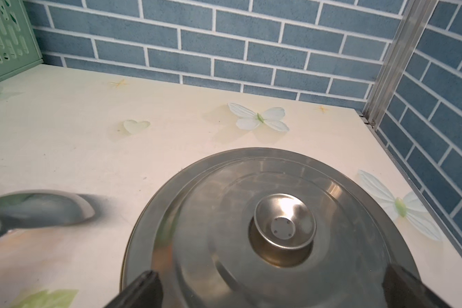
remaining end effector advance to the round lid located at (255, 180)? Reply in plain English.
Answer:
In the gripper's forward direction, the gap from the tips to the round lid located at (255, 180) measures 15.7cm.
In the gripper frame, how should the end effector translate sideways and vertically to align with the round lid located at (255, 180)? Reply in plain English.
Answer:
To line the gripper up with the round lid located at (255, 180) in its own frame, it should move 1.4cm left and 6.5cm down.
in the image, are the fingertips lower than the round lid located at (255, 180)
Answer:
Yes.
